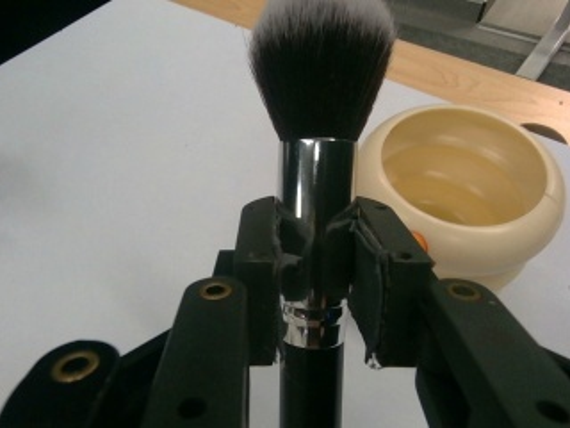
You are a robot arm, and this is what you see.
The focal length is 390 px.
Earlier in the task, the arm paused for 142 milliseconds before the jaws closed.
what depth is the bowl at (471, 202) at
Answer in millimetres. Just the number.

259

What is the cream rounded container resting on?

A white surface

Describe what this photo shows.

A black two-jaw gripper holds a makeup brush upright by its shiny metal collar, with the dark bristles at the top. A cream rounded pot stands to the right on a white surface. Light wood edging and a grey area are visible at the top right.

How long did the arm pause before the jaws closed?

142 milliseconds

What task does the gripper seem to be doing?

Picking up or moving a makeup brush

